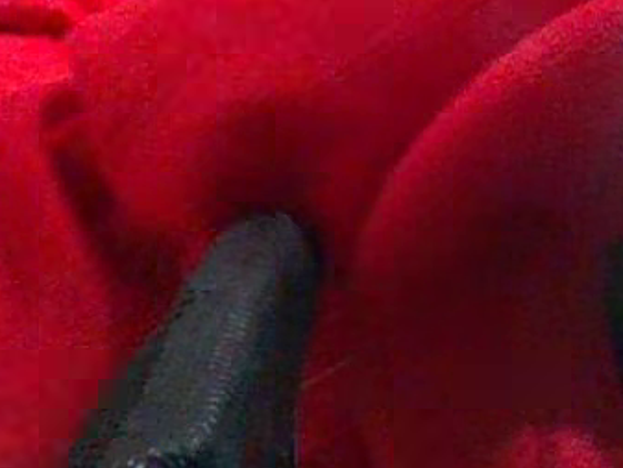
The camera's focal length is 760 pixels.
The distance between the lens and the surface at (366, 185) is 4 in.
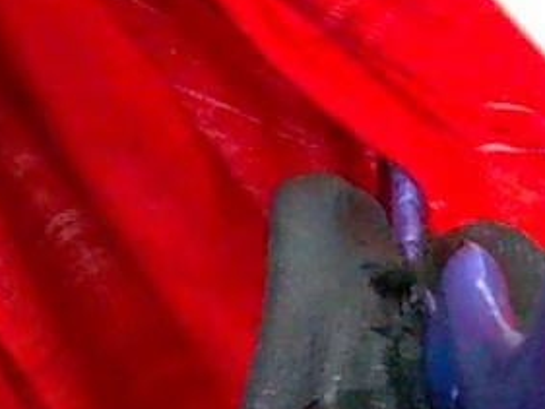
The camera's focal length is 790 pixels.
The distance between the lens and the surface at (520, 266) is 3 in.
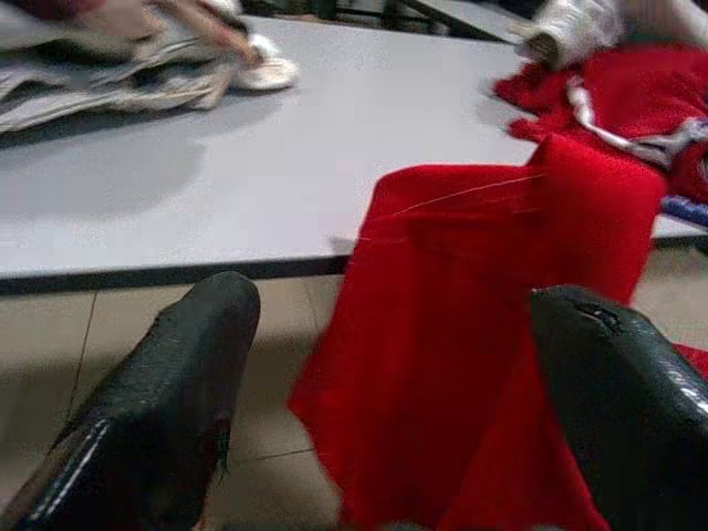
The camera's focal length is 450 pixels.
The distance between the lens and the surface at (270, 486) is 32 in.
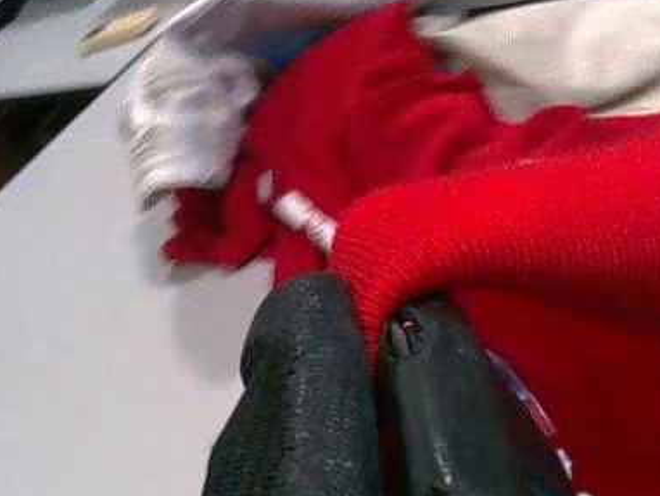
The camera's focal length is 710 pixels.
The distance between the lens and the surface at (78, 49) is 38 in.
